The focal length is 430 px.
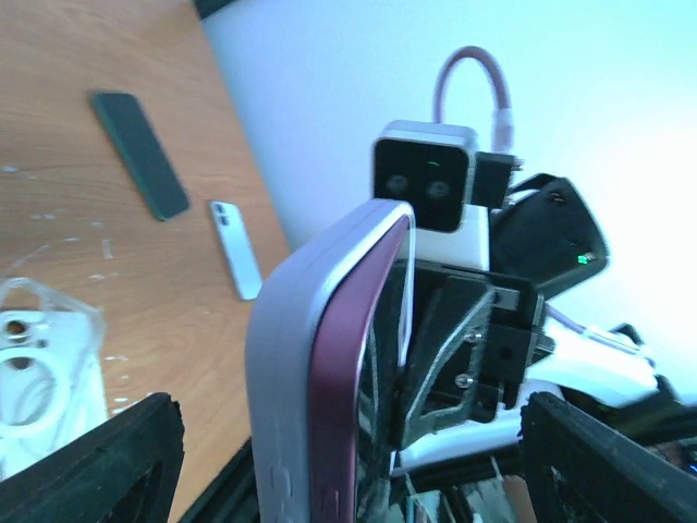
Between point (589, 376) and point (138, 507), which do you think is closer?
point (138, 507)

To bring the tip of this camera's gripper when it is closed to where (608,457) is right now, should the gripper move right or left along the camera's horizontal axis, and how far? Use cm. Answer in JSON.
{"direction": "right", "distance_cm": 3.8}

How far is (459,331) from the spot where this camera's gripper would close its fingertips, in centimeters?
8.0

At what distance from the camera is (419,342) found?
15.5cm

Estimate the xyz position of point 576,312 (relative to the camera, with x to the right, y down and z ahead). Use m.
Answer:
(0.403, 0.086, 0.736)

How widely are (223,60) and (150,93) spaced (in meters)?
0.341

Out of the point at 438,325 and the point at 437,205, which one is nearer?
the point at 438,325

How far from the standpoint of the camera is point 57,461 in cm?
6.3

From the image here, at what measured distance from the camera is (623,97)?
26.43 inches

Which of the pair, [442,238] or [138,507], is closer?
[138,507]

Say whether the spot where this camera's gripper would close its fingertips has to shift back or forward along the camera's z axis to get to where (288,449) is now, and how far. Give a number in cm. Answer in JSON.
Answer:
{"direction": "back", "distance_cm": 2.2}

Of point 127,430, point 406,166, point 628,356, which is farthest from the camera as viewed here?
point 628,356

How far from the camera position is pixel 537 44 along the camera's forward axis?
69.7 centimetres

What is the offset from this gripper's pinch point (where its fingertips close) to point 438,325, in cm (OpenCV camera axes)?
(3.4, -1.1, 6.8)

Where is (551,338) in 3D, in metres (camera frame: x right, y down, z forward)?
(0.168, 0.061, 0.344)

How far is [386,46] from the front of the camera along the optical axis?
761 mm

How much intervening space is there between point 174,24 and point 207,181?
285 mm

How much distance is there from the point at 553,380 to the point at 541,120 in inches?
19.93

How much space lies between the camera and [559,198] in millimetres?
241

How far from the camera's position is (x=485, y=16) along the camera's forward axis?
714 mm

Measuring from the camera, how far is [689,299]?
0.681 meters

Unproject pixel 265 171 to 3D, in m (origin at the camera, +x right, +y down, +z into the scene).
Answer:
(-0.157, -0.179, 0.838)

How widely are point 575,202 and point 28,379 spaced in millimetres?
357

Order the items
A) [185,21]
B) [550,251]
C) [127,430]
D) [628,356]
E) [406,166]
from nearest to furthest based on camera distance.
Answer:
[127,430] → [406,166] → [550,251] → [628,356] → [185,21]

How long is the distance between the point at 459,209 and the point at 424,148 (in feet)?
0.103

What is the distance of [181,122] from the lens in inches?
23.35

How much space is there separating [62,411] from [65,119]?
0.887ft
